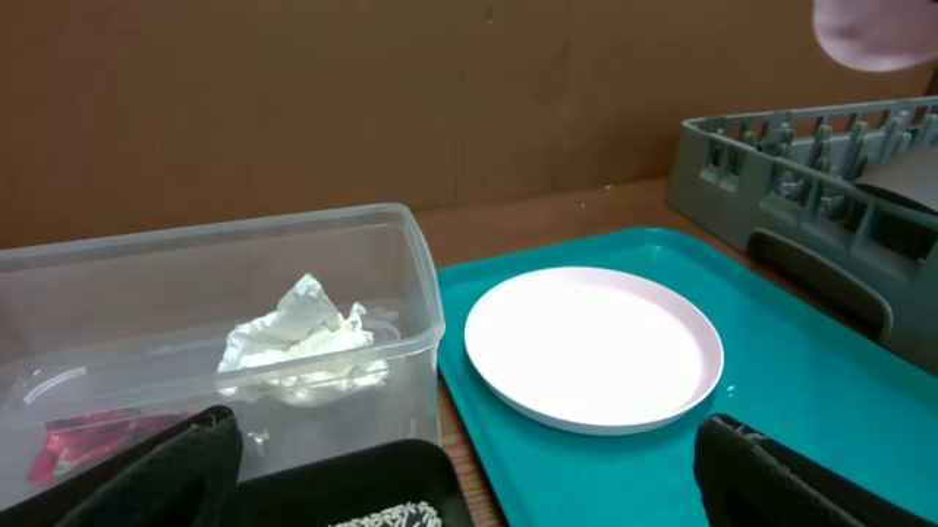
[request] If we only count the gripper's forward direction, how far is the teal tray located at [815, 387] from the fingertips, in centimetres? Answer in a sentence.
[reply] The approach-axis offset between the TCP and the teal tray located at [815, 387] is 18.5 centimetres.
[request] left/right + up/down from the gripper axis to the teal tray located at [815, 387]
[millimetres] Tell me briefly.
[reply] You'd move 238 millimetres to the right and 146 millimetres down.
